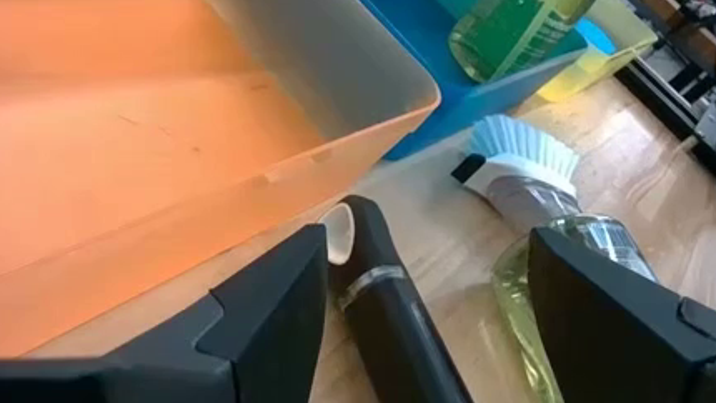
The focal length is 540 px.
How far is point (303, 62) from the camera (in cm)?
29.4
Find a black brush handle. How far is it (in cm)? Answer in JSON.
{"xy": [410, 342], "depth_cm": 19.9}
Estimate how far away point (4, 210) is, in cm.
18.1
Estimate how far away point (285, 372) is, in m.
0.074
